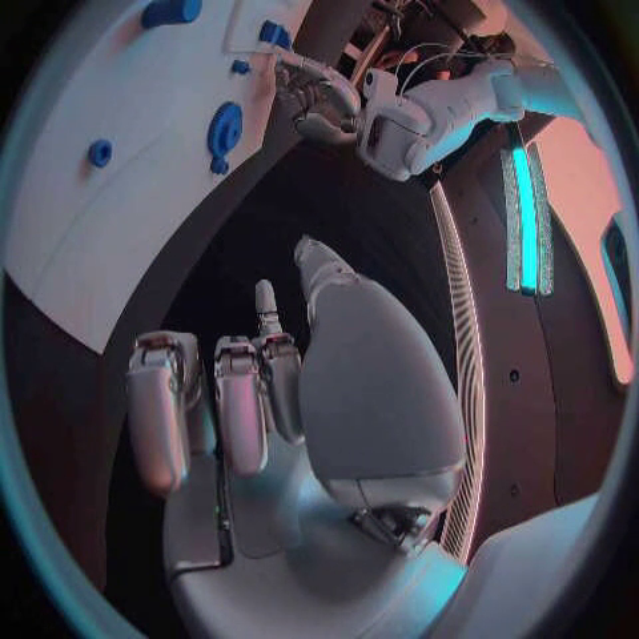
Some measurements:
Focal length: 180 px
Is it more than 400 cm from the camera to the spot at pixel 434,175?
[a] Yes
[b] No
b

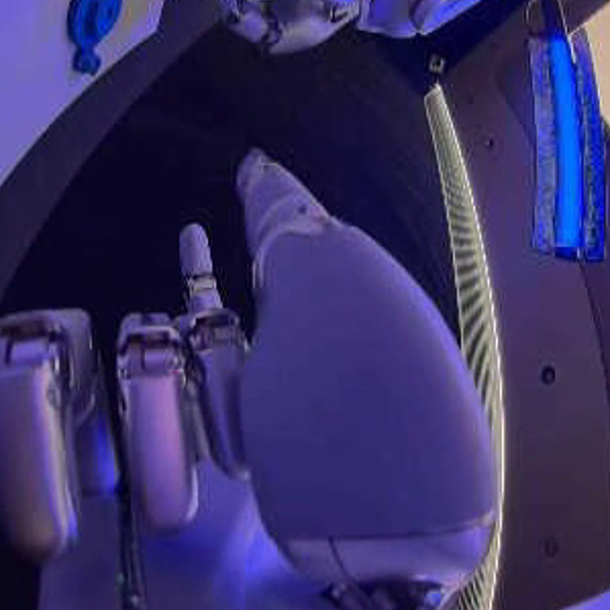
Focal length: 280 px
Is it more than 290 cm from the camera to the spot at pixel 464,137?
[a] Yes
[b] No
b

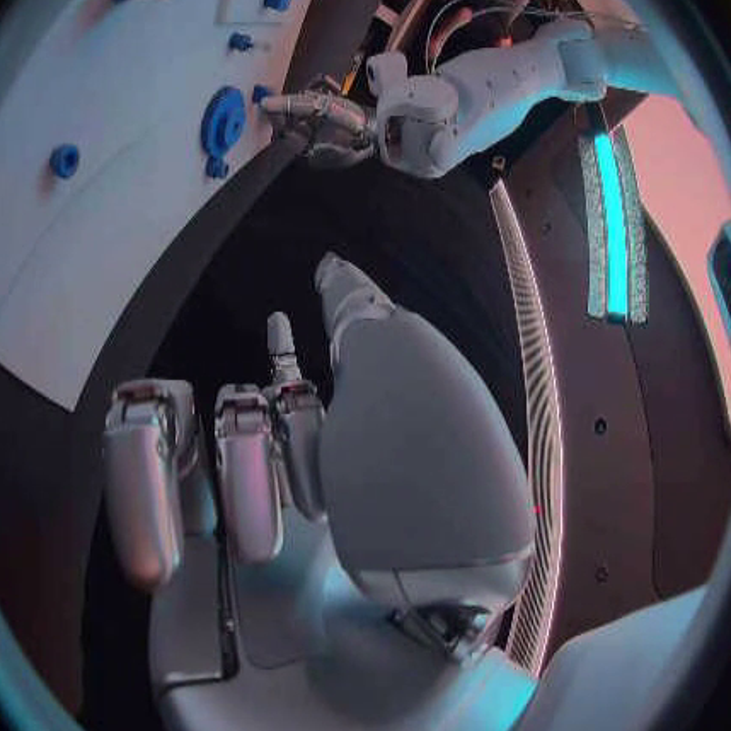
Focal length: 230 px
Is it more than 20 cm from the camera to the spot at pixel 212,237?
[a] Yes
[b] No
a

